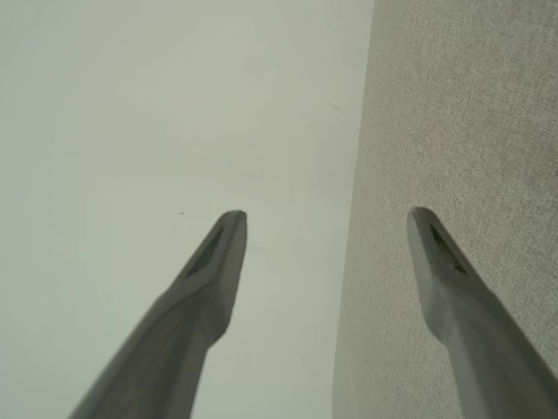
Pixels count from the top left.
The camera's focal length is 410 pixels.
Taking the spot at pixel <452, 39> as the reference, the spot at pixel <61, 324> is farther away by 63.5 cm.
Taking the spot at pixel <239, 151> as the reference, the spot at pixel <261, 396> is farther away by 35.2 cm.
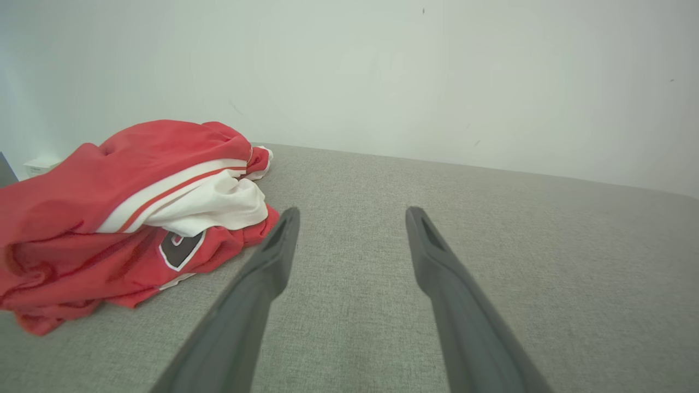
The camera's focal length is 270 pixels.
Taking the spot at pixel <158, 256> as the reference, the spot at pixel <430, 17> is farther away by 31.2 cm.
